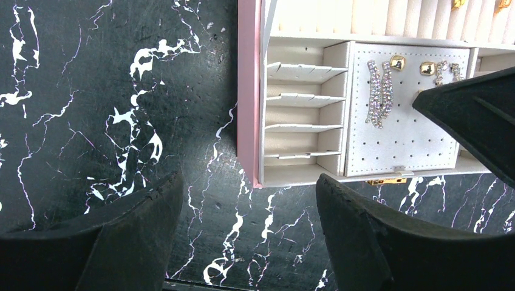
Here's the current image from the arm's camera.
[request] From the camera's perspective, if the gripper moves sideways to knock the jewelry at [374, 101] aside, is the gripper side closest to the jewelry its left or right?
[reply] right
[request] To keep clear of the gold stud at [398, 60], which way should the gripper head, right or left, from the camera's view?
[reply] left
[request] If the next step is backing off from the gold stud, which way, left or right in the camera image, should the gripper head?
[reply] left
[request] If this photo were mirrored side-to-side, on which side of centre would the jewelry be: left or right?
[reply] left
